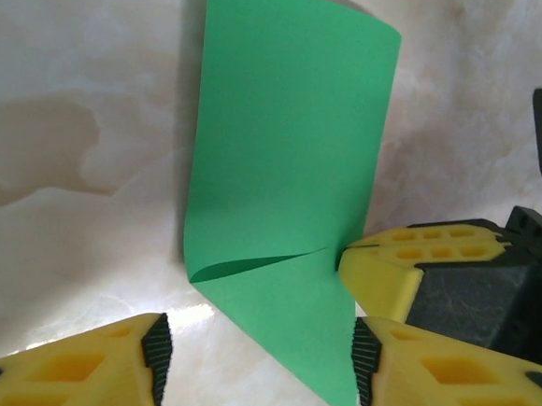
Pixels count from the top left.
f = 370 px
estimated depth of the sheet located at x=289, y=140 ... 14.1 centimetres.
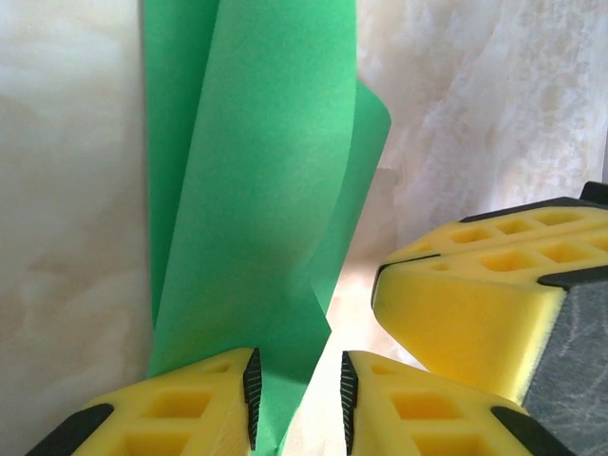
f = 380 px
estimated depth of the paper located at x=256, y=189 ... 7.2 centimetres.
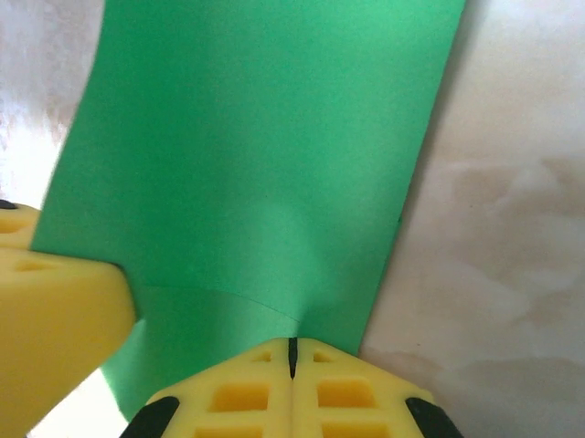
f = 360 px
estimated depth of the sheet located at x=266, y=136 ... 8.2 centimetres.
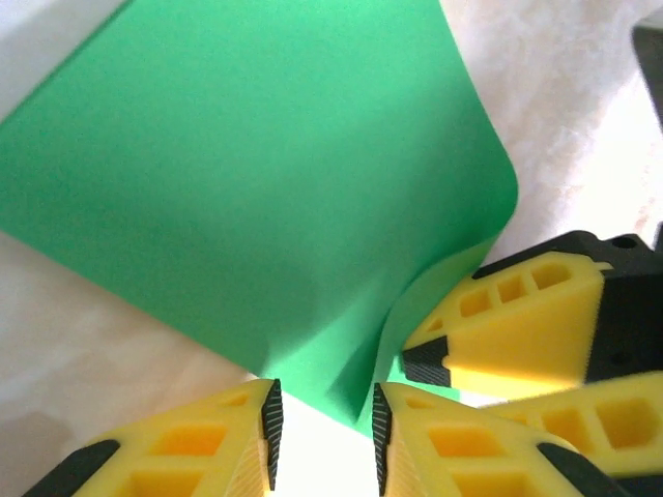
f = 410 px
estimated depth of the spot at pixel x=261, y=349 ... 9.8 centimetres.
